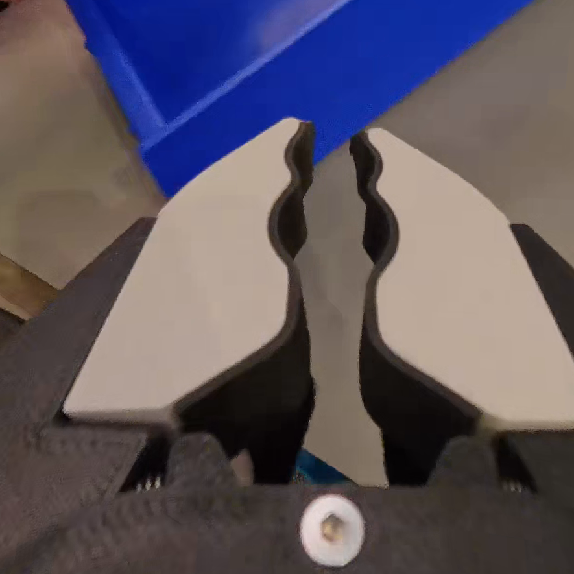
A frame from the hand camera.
Seen from the camera, the spot at pixel x=320, y=250 lies at a depth of 26 centimeters.
The segment joining the spot at pixel x=252, y=285 and the spot at pixel x=63, y=45 has a length of 38 centimeters.
Seen from the camera, the spot at pixel x=252, y=285 lies at a depth of 8 centimeters.
Measured from the camera, the spot at pixel x=104, y=24 sits behind the spot at pixel x=497, y=5 by 6 centimeters.
Between the spot at pixel x=241, y=250 and the spot at pixel x=63, y=45, the object deeper in the scene is the spot at pixel x=63, y=45.
